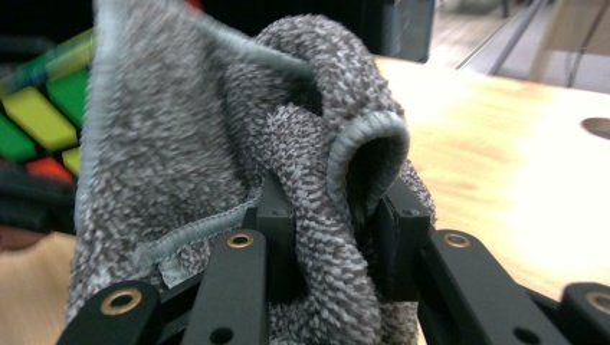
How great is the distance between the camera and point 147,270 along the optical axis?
85 mm

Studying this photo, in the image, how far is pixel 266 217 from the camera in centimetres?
7.4

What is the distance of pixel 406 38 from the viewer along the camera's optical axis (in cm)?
163.8

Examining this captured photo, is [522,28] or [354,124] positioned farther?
[522,28]

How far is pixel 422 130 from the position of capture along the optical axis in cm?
36.0

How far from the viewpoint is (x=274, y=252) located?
2.93 inches

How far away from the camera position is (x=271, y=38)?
0.307 feet

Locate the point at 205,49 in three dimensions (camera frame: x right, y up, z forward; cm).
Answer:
(-3.3, 4.0, 10.2)

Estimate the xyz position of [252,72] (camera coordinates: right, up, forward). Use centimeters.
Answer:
(-1.6, 3.0, 9.5)

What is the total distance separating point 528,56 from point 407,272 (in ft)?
6.643

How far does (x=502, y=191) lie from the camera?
0.899 feet

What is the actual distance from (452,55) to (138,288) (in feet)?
7.584

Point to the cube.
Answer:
[39,122]

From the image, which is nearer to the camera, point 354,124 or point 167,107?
point 354,124

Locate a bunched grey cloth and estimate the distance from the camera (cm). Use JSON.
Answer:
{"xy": [288, 166], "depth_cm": 8.3}

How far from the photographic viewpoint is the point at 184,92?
0.096m

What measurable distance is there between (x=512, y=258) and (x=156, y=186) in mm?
242

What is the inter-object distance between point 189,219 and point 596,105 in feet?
1.544

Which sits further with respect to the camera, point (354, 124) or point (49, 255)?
point (49, 255)
